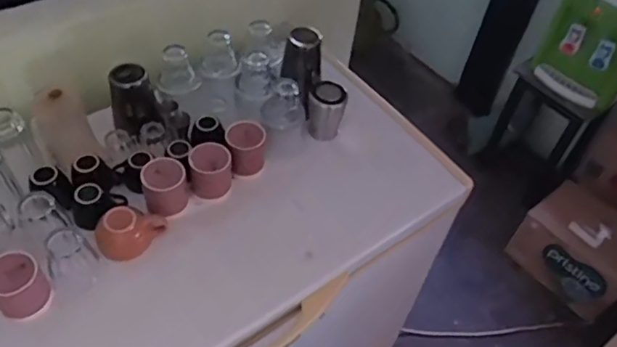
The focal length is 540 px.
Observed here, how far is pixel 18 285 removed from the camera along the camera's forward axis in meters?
0.72

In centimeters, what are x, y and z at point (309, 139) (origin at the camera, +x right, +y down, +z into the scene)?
(0.2, -6.4, 103.4)

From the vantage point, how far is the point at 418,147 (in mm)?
1078

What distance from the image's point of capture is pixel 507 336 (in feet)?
5.60

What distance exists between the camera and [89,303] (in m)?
0.81

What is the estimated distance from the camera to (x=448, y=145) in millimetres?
2692

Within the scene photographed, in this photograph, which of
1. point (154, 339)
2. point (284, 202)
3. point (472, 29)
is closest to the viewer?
point (154, 339)

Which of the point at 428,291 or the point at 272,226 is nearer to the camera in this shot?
the point at 272,226

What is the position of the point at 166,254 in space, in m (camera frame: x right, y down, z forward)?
(-0.226, 0.129, 0.866)

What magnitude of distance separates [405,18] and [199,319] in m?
2.19

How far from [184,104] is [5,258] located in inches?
15.43

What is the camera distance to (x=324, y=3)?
59.26 inches

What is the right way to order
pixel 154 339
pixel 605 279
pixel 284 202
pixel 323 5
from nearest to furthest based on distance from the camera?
pixel 154 339 < pixel 284 202 < pixel 323 5 < pixel 605 279

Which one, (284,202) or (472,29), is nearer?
(284,202)

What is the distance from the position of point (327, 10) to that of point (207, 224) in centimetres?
85.2

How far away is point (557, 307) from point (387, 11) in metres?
1.65

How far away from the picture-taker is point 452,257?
175.4 cm

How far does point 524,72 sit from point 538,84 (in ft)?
0.29

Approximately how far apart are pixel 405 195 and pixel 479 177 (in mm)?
1528

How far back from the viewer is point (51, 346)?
77.7cm

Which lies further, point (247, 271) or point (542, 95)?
point (542, 95)

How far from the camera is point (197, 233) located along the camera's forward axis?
0.89 m

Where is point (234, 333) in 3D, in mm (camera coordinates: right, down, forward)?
(-117, 254, 862)
